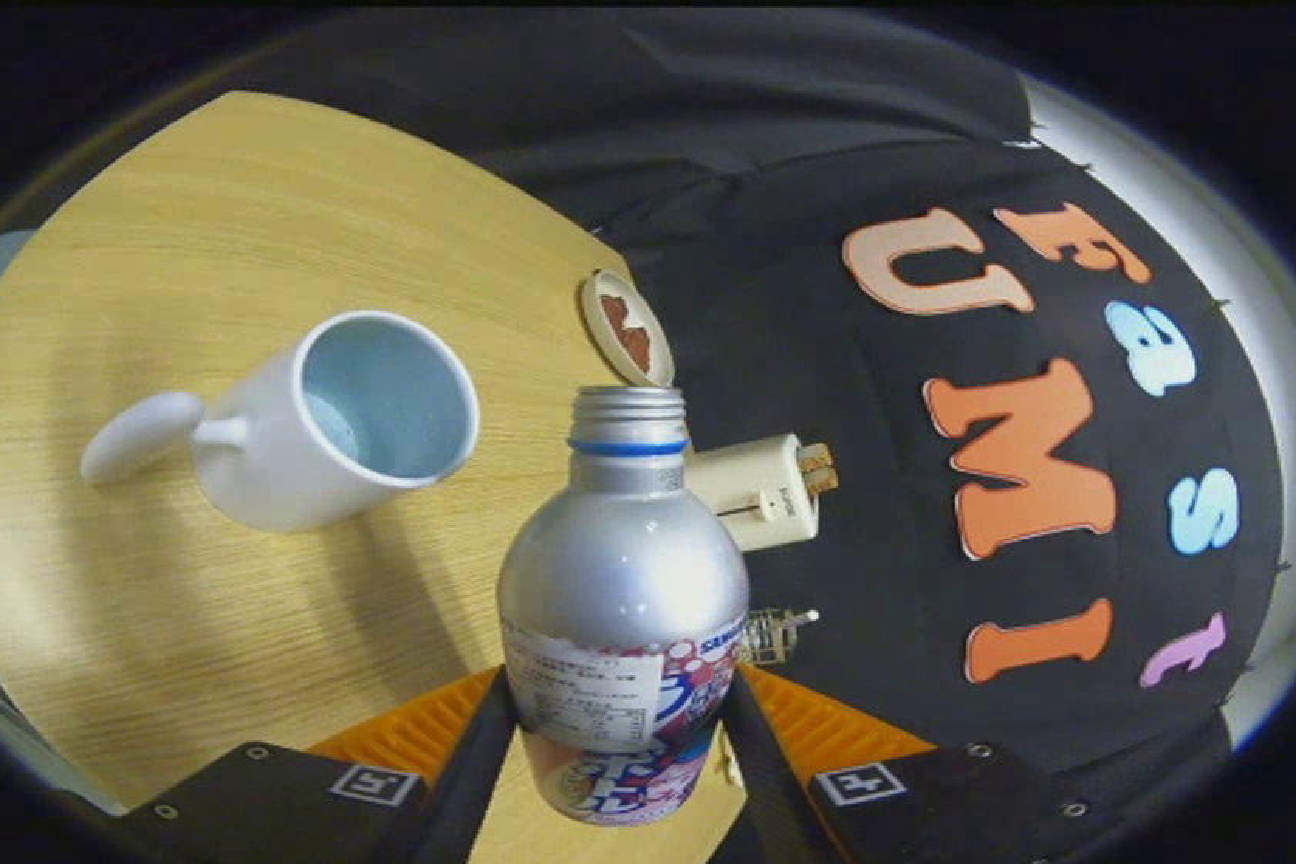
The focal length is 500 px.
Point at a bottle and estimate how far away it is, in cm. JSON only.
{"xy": [624, 606], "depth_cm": 10.6}
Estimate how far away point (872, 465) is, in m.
0.737
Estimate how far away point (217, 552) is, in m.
0.162
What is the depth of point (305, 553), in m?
0.203
